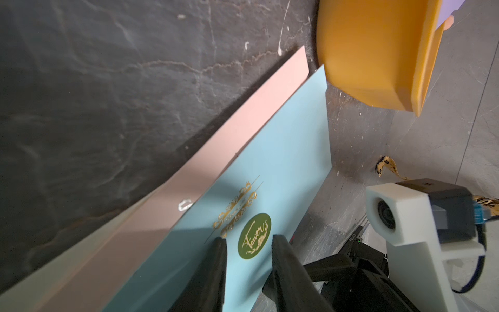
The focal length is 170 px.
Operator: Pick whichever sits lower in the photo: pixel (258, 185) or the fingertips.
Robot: The fingertips
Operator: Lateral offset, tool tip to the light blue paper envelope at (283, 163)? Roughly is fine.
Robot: Right: 25mm
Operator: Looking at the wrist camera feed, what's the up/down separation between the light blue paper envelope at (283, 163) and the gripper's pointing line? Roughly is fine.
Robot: Up: 22mm
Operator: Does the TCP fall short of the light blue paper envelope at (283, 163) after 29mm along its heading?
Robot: Yes
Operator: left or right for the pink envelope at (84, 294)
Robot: Left
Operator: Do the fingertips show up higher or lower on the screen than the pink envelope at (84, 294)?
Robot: Higher
